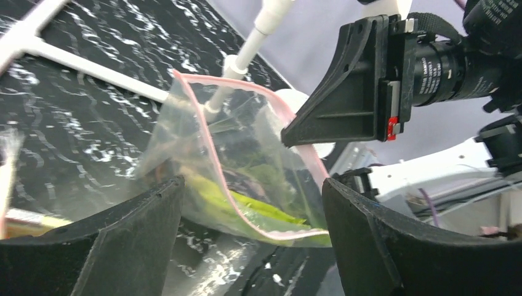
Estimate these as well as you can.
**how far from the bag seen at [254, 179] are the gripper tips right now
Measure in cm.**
16 cm.

